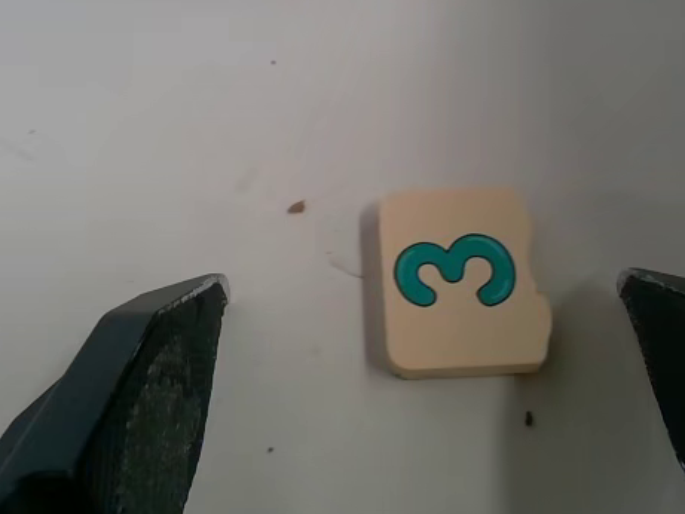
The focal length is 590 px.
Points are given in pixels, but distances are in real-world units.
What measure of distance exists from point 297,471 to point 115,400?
0.125ft

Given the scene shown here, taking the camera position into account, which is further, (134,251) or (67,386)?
(134,251)

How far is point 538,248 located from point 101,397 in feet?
0.264

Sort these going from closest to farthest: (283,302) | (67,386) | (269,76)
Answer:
(67,386), (283,302), (269,76)

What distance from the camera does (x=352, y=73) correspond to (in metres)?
0.135

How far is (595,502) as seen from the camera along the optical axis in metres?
0.089

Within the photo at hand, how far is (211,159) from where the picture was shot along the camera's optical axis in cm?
12.2

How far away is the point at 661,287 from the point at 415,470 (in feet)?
0.154

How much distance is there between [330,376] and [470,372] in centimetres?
2.4

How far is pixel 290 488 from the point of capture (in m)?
0.091

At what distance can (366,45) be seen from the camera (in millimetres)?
139

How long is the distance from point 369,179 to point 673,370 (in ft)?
0.213

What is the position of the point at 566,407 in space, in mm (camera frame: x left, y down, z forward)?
(-37, 25, 96)

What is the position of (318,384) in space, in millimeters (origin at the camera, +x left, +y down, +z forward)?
(4, 21, 99)

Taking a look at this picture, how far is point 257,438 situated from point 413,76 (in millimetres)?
86

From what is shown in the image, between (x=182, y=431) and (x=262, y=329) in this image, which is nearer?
(x=182, y=431)

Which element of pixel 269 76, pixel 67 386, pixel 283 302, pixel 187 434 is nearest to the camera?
pixel 67 386

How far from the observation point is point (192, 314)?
0.088 metres

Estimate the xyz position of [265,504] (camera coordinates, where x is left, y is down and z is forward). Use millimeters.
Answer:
(12, 37, 90)

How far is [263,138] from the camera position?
0.410 feet

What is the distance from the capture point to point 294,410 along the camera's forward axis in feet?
0.318

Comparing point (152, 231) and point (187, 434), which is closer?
point (187, 434)

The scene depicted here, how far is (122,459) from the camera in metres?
0.064
